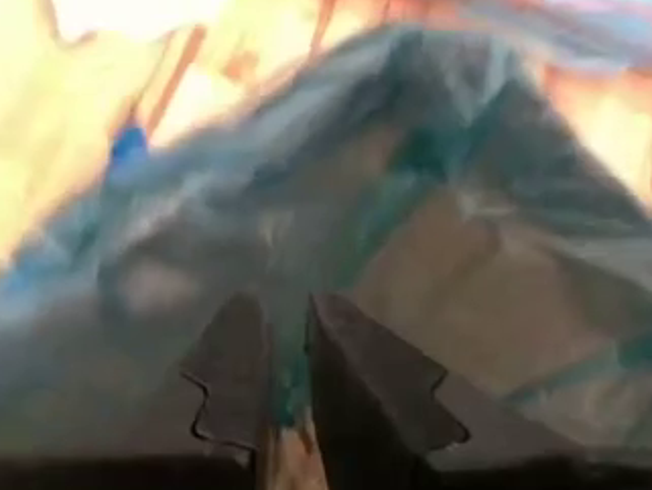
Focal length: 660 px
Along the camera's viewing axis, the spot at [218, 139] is 14 centimetres out.
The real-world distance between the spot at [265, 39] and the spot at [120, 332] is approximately 33 centimetres.
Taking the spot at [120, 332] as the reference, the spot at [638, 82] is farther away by 37 centimetres.
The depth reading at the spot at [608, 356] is 18 centimetres.
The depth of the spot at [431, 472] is 6 centimetres.
